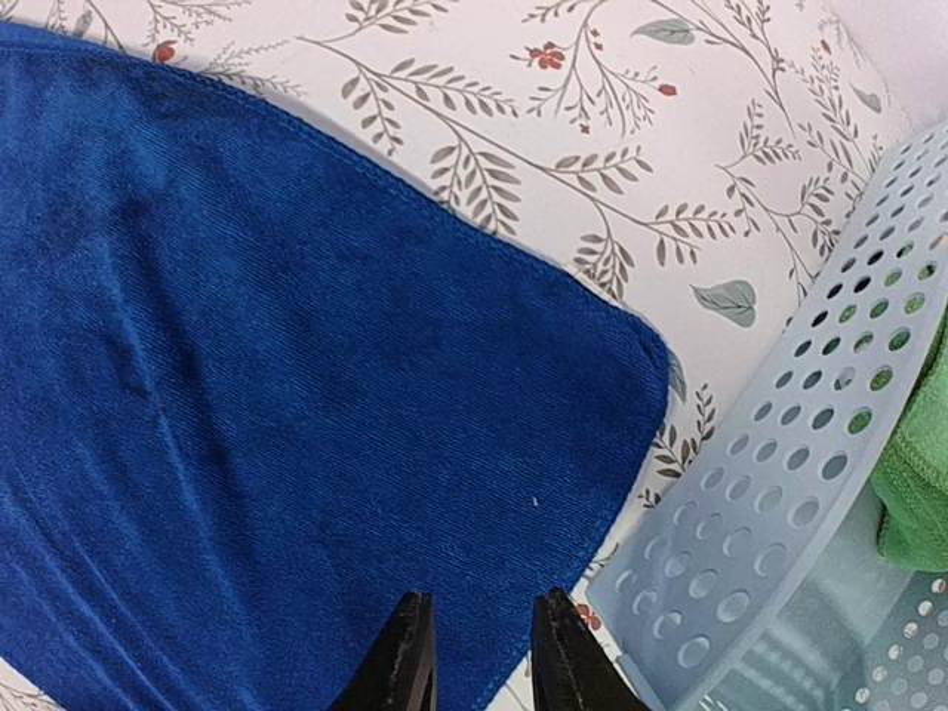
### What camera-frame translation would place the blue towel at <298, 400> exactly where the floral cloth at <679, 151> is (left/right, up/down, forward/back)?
13.5 centimetres right; 9.3 centimetres up; 2.1 centimetres forward

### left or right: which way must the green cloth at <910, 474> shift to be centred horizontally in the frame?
left

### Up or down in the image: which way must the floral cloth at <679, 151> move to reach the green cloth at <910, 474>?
down

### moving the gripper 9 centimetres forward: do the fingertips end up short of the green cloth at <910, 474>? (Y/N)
N

